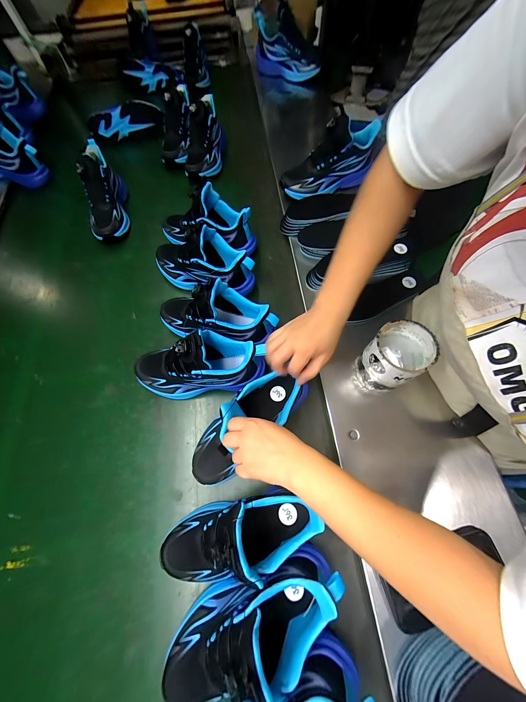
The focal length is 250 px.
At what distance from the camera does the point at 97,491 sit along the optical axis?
424mm

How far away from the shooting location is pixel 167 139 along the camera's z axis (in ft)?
2.356

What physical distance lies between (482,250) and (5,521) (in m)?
0.734

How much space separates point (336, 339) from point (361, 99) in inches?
51.01

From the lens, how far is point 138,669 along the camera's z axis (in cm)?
33.8

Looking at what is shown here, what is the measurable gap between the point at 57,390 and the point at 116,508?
0.269 m

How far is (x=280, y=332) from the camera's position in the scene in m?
0.350

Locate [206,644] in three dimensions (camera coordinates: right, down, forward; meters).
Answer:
(-0.067, 0.348, 0.296)

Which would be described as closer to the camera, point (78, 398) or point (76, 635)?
point (76, 635)

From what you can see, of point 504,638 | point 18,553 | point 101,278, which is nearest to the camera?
point 504,638

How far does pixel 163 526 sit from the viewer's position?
15.76 inches

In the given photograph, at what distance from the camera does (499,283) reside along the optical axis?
195 mm

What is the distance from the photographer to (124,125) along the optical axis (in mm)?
754

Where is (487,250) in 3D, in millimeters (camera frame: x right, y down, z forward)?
(175, -79, 194)

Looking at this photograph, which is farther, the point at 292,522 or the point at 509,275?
the point at 292,522

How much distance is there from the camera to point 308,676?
0.927 ft

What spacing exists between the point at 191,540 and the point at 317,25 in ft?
5.103

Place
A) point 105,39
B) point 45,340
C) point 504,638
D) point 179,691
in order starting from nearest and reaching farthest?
point 504,638 → point 179,691 → point 45,340 → point 105,39

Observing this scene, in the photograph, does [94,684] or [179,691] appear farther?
[94,684]

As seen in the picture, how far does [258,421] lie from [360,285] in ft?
0.704

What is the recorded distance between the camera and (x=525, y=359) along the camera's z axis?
0.190 m

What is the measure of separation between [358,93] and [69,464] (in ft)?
5.155

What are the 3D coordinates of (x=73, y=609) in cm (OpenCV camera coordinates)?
(-27.8, 37.8, 36.4)
